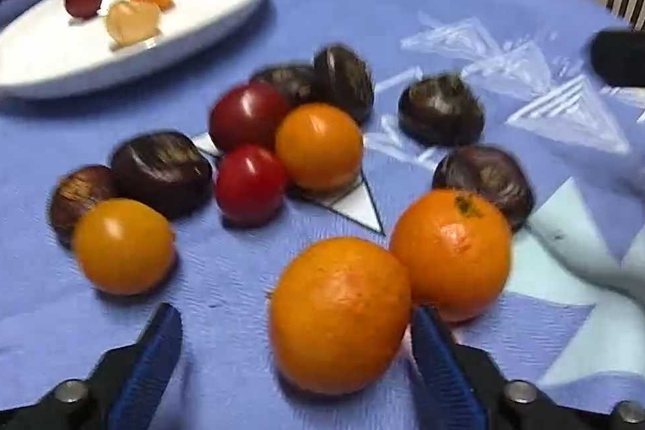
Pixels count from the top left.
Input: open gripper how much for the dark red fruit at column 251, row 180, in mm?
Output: The dark red fruit at column 251, row 180: about 27 mm.
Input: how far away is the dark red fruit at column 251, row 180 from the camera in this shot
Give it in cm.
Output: Roughly 16 cm from the viewpoint.
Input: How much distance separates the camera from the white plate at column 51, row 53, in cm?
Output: The depth is 30 cm.
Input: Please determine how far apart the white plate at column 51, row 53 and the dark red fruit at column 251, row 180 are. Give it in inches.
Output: Best guess: 11 in.
